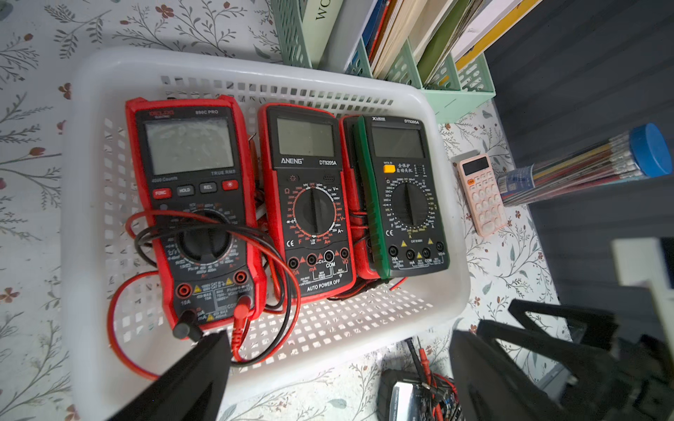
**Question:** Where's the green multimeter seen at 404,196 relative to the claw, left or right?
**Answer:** It's right for the green multimeter seen at 404,196.

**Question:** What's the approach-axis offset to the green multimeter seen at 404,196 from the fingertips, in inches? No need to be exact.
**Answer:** 7 inches along the approach axis.

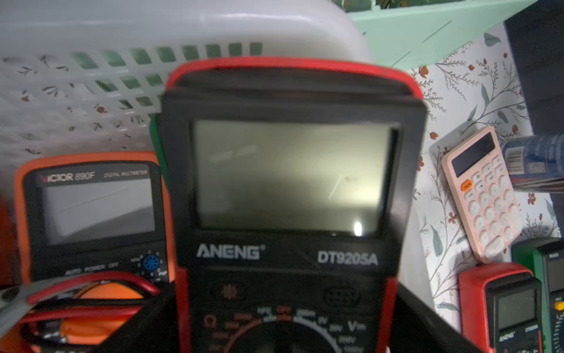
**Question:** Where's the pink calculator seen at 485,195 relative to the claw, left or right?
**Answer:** It's right for the pink calculator seen at 485,195.

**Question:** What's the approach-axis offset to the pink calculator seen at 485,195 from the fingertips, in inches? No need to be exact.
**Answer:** 5 inches along the approach axis.

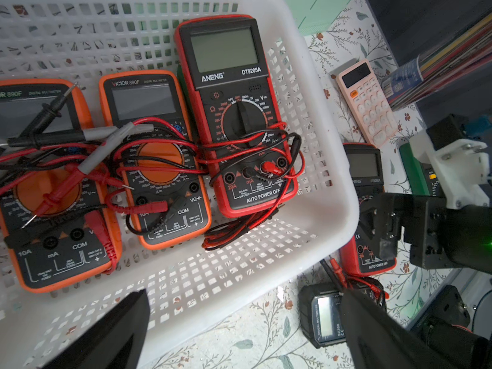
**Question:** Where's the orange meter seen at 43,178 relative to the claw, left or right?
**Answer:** It's left for the orange meter seen at 43,178.

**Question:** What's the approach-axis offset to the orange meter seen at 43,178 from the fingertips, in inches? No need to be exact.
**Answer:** 4 inches along the approach axis.

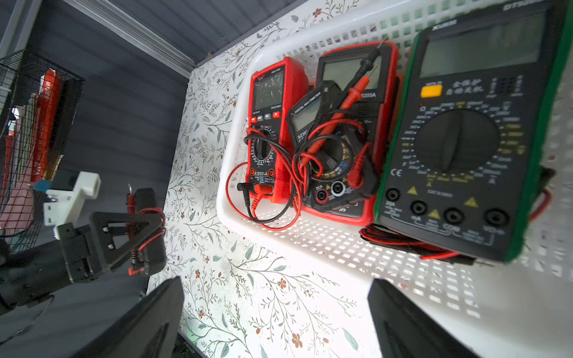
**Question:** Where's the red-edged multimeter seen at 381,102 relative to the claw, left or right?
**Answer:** It's right for the red-edged multimeter seen at 381,102.

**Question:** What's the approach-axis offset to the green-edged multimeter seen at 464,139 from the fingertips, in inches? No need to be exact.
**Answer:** 3 inches along the approach axis.

